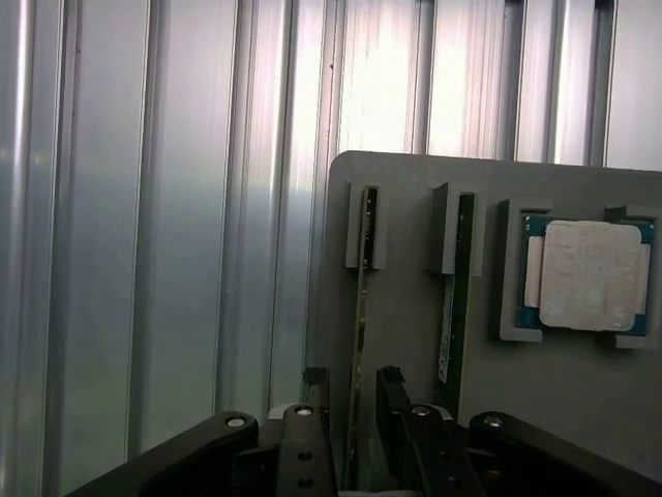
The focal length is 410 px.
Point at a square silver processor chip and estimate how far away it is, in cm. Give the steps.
Location: (590, 276)
Edges: (586, 329), (594, 221)
Span in the image = sqrt((594 - 586)^2 + (329 - 221)^2) = 108 px
True span: about 4.2 cm
Depth = focal length * true span / span in the image = 410 * 4.2 / 108 = 15.9 cm
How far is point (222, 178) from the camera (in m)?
0.180
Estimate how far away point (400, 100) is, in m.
0.179
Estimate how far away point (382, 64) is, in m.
0.179
